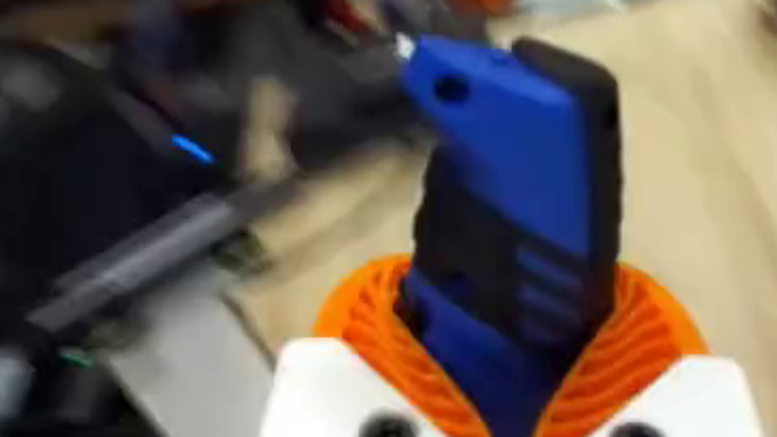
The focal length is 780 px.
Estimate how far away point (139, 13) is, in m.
1.36
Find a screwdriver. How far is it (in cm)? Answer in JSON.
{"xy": [510, 208], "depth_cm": 15.3}
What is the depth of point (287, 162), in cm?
82.5
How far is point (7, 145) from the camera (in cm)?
96.5
